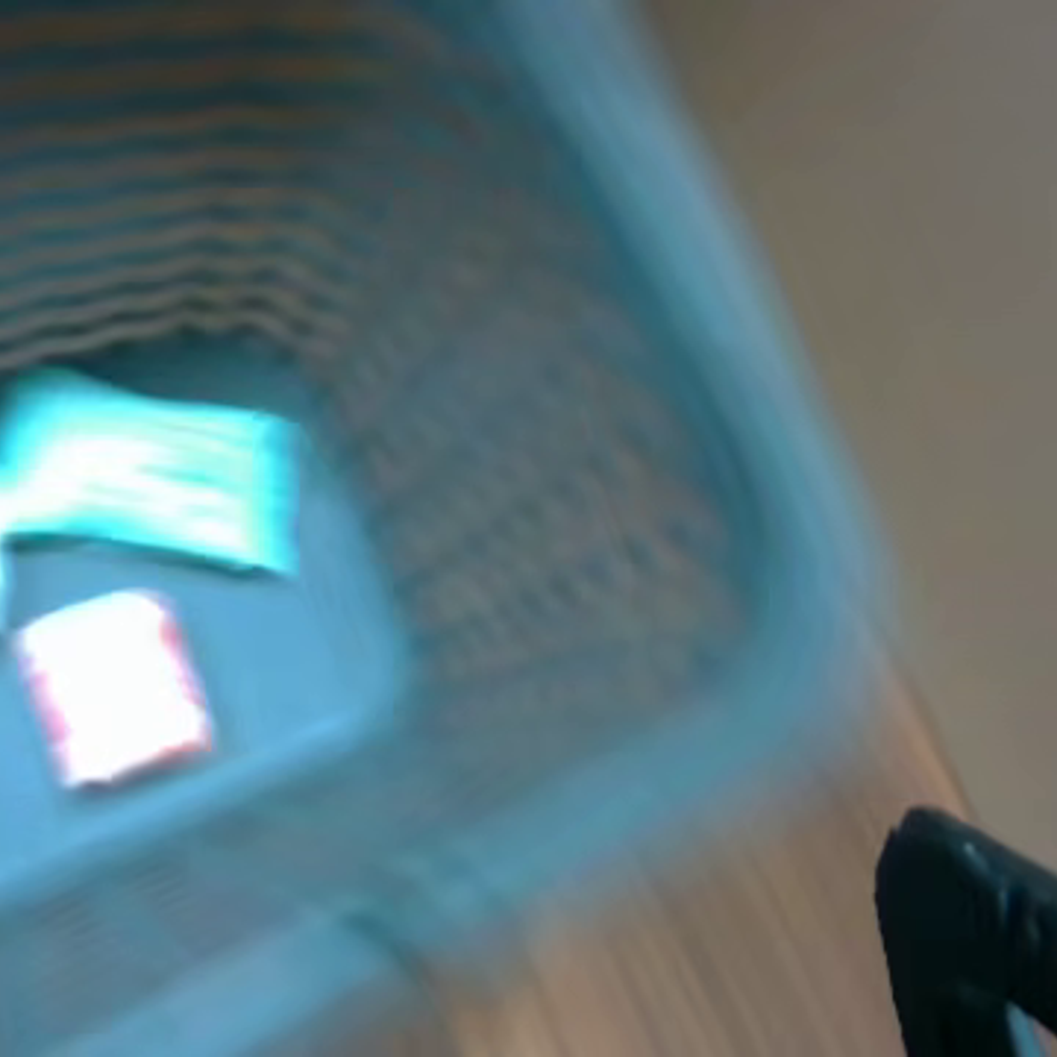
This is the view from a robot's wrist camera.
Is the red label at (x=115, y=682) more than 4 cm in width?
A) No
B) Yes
B
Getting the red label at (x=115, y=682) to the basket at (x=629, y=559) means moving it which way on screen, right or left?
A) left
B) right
B
